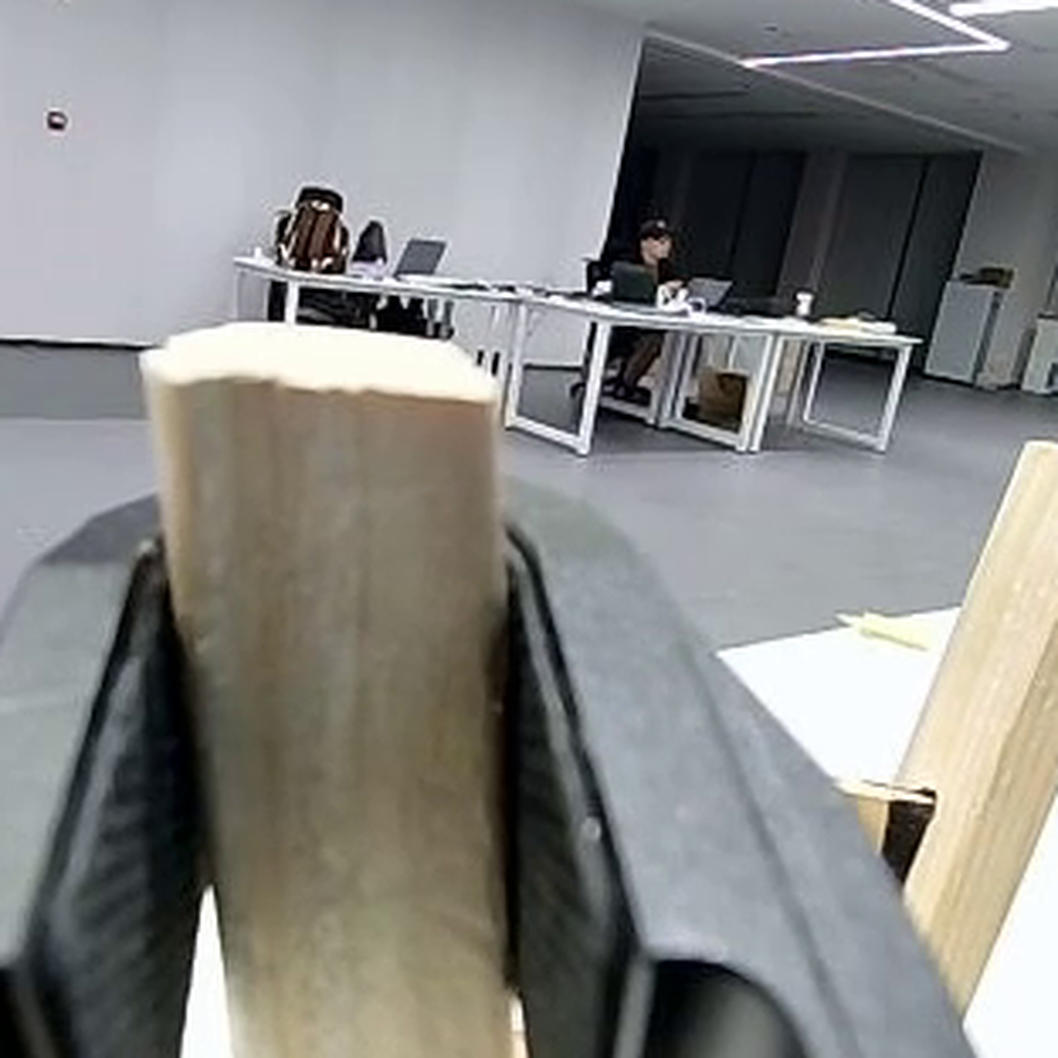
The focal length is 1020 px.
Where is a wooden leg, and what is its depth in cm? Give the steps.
Pixel: (330, 469)
Edge pixels: (209, 800), (500, 783)
Size in pixels = √((500 − 209)² + (800 − 783)²) = 291 px
Physical size ≈ 2.2 cm
Distance = focal length × physical size / size in pixels = 1020 × 2.2 / 291 = 7.7 cm
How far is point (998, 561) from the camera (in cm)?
23.5
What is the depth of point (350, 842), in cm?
7.8
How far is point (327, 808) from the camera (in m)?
0.077
